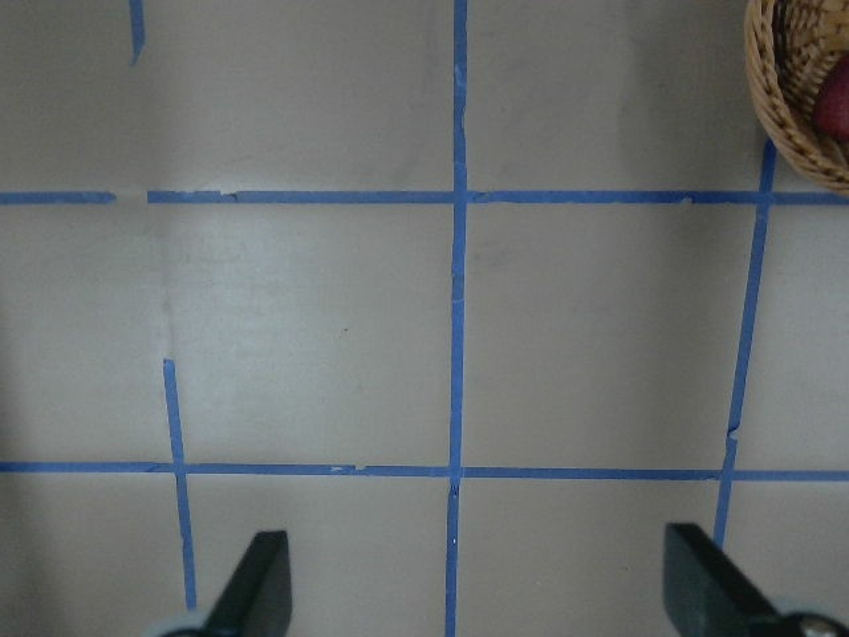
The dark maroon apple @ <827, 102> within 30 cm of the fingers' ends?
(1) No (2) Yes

1

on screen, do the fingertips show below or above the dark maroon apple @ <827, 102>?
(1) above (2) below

2

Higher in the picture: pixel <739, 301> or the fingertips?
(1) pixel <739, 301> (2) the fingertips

1

